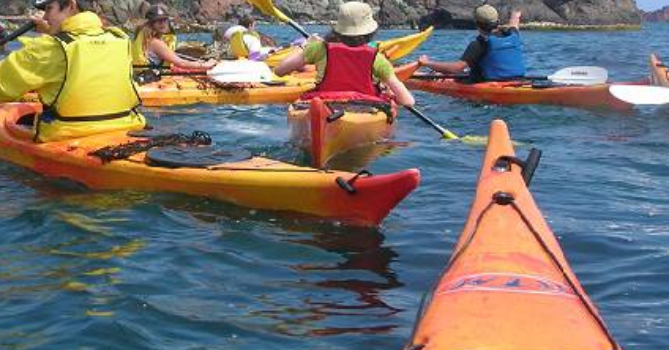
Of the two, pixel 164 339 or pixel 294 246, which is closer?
pixel 164 339

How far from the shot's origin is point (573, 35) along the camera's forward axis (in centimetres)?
6040

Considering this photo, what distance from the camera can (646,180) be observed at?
8.54 meters

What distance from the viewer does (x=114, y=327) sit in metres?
4.39

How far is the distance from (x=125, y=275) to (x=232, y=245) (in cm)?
80

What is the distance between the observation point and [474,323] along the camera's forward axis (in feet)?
10.4

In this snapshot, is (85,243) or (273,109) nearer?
(85,243)

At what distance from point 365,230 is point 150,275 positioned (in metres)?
1.41

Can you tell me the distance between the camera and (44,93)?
716 centimetres

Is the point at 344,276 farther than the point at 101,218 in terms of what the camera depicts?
No

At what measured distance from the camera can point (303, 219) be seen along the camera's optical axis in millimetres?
6112

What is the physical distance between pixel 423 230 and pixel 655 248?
1.31 meters

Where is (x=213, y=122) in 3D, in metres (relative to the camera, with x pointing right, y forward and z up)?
(-1.35, 11.66, 0.59)

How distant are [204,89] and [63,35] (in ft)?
19.9

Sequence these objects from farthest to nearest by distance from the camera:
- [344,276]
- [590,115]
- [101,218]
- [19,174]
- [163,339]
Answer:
1. [590,115]
2. [19,174]
3. [101,218]
4. [344,276]
5. [163,339]

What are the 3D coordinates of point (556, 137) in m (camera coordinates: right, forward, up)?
(2.25, 10.91, 0.38)

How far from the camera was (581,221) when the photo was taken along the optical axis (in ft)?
22.6

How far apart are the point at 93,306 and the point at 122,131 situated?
2902 mm

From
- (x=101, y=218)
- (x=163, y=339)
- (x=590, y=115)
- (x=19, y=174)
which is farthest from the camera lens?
(x=590, y=115)

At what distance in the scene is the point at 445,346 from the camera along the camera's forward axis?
3.03 metres

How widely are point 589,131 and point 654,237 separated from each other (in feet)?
16.3

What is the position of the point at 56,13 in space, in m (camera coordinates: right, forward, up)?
(-1.89, 6.95, 1.10)

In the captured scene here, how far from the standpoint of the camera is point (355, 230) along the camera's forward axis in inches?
238
